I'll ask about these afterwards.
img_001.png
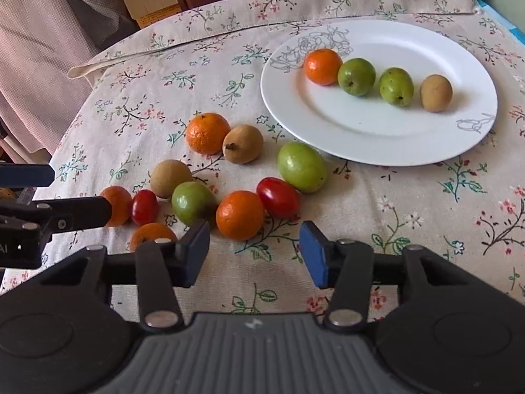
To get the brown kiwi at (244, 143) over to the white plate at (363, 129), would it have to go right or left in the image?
Right.
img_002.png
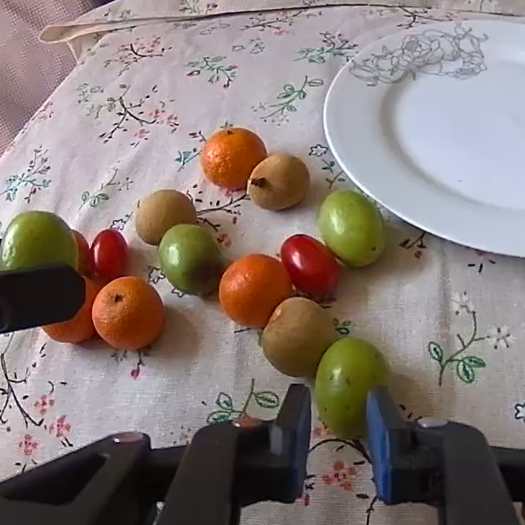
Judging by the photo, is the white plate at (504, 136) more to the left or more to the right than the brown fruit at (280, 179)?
Right.
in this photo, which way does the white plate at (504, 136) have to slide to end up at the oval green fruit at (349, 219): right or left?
Left.
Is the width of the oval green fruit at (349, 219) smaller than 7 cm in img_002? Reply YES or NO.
YES.
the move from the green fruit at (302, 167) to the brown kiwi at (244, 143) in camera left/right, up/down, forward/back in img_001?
Left 3.5 cm, up 1.6 cm, forward 2.8 cm.
